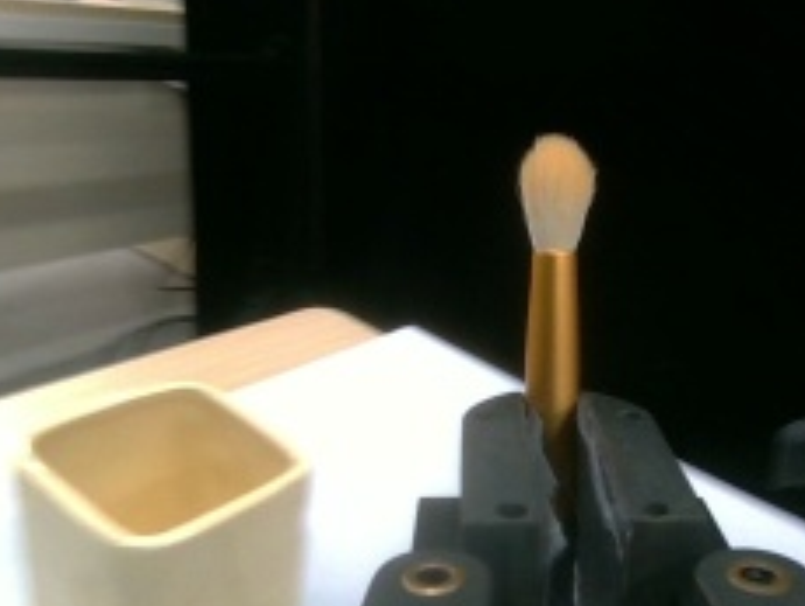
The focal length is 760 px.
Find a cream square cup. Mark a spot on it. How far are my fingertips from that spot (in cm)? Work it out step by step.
Where the fingertips would meet: pixel (545, 461), depth ~ 11.4 cm
Cream square cup: pixel (162, 488), depth ~ 32.3 cm
Forward = object depth - fingertip depth = 32.3 - 11.4 = 20.9 cm
Right of the fingertips ~ -14.5 cm
Down from the fingertips ~ 2.5 cm
Straight-line distance = sqrt(forward**2 + right**2 + down**2) = sqrt(20.9**2 + (-14.5)**2 + 2.5**2) = 25.6 cm
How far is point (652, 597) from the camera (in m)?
0.076
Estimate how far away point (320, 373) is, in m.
0.555
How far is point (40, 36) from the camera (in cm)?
105.6
